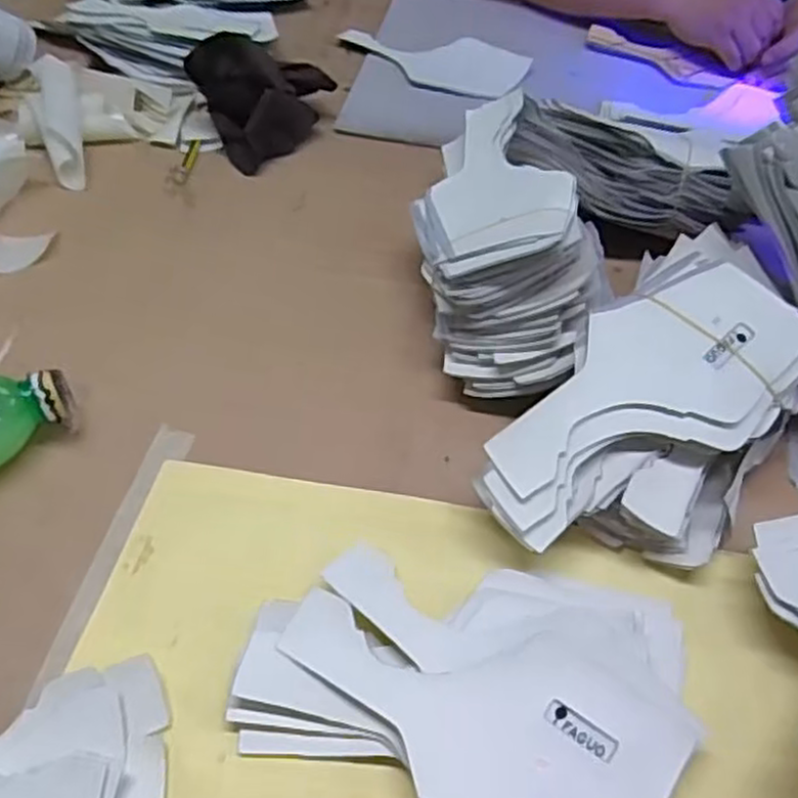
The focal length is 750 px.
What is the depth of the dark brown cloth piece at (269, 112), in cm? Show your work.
Opposite edges: (219, 33), (291, 153)
Physical size: about 11.9 cm
Size in pixels = sqrt((291 - 219)^2 + (153 - 33)^2) = 140 px
Depth = focal length * physical size / size in pixels = 750 * 11.9 / 140 = 63.8 cm
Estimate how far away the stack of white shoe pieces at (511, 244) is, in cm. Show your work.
Opposite edges: (479, 107), (539, 395)
Physical size: about 20.4 cm
Size in pixels = sqrt((539 - 479)^2 + (395 - 107)^2) = 294 px
Depth = focal length * physical size / size in pixels = 750 * 20.4 / 294 = 52.0 cm
